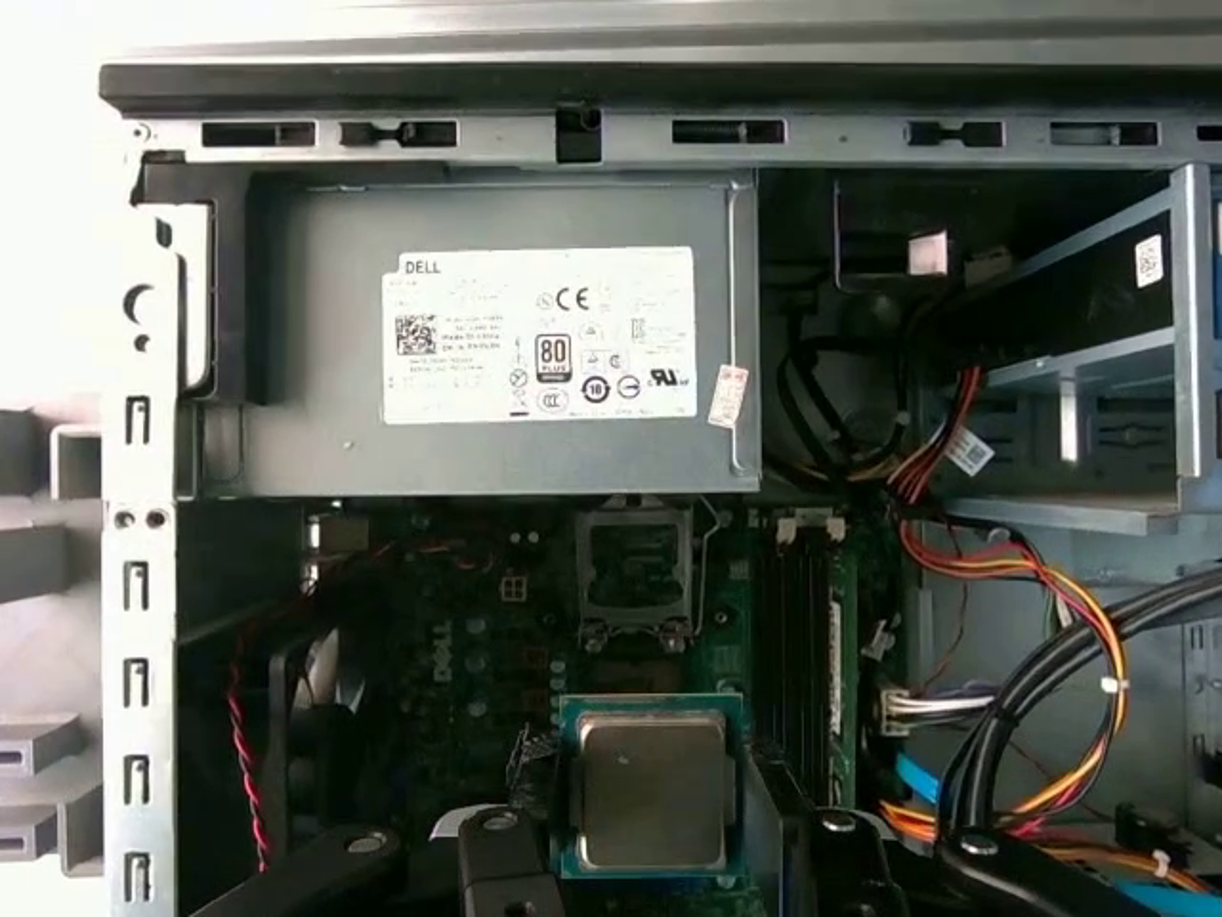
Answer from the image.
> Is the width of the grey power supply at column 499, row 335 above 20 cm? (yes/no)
No
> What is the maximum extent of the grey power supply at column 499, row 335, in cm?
12.1
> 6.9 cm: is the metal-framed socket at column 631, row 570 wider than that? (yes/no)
No
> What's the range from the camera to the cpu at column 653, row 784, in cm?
15.0
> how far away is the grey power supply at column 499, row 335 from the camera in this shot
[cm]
18.8
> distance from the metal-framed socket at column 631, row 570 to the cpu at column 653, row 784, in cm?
18.0
